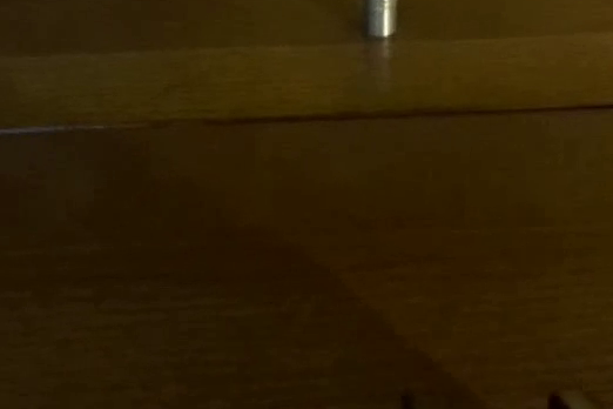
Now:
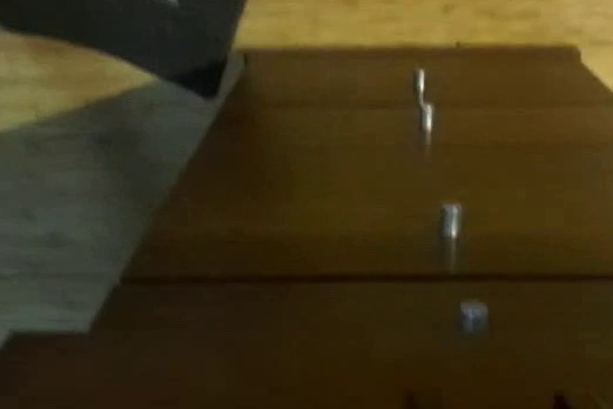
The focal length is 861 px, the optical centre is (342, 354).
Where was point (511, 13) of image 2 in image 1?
out of view
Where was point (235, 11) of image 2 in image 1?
out of view
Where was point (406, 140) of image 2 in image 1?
out of view
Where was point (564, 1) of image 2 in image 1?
out of view
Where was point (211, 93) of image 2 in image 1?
out of view
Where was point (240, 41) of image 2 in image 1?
out of view
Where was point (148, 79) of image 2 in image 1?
out of view
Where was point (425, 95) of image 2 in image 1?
out of view
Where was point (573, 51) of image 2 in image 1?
out of view
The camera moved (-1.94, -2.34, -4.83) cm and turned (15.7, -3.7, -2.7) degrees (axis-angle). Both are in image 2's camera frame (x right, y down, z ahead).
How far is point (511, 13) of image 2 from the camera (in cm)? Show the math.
Match in image 1: out of view, so can't triangulate
Depth by eye ≈ 95.2 cm
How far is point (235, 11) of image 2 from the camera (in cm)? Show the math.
Match in image 1: out of view, so can't triangulate
Depth by eye ≈ 95.9 cm
